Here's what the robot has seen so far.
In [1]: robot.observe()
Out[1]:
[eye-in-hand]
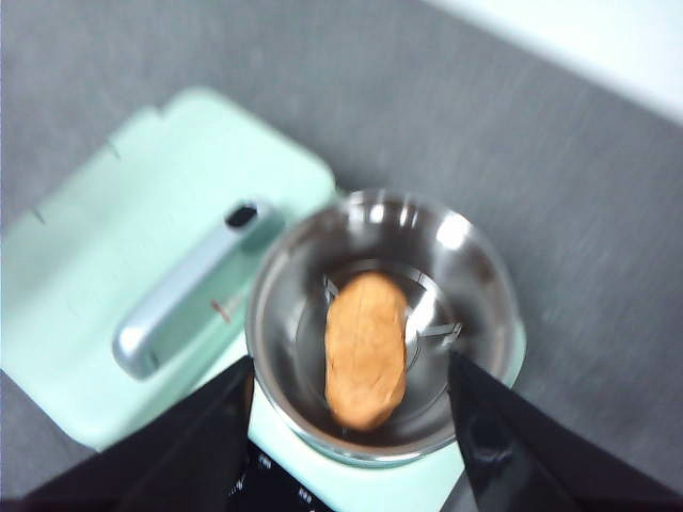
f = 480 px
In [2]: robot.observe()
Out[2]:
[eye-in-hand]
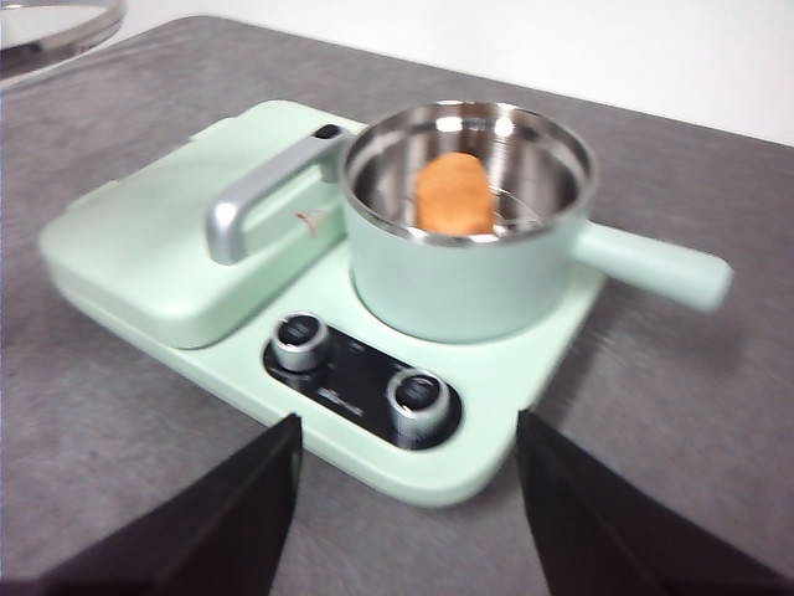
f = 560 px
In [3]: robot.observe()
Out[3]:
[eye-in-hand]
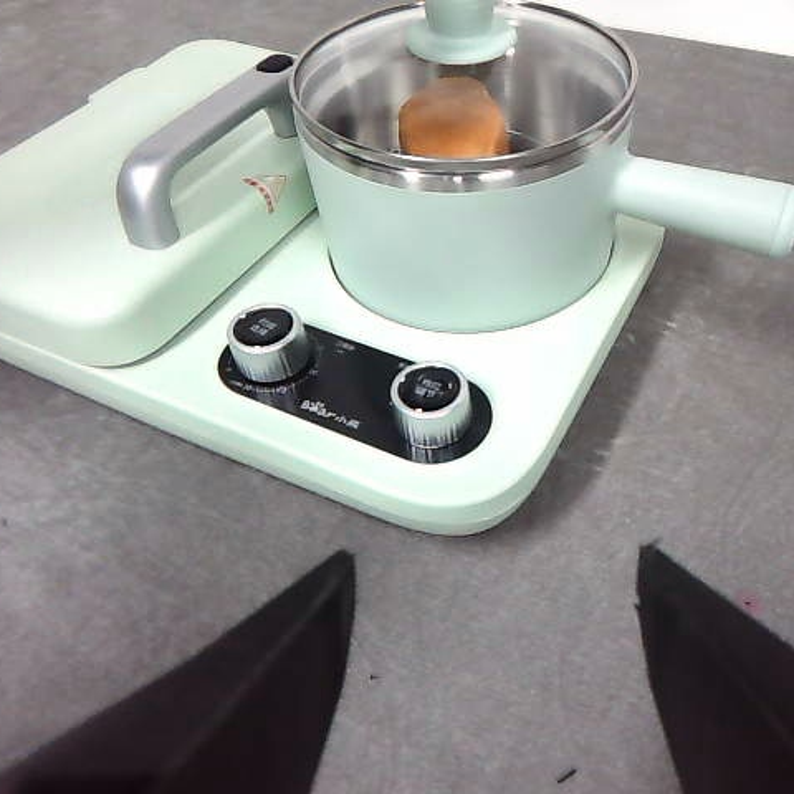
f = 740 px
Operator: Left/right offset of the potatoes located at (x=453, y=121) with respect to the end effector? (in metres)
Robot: 0.017 m to the left
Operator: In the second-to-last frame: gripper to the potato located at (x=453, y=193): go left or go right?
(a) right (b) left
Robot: (a) right
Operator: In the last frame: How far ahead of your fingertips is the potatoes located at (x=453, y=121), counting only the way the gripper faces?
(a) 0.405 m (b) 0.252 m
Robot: (b) 0.252 m
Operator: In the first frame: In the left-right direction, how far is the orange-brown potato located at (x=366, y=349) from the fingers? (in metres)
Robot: 0.009 m to the right
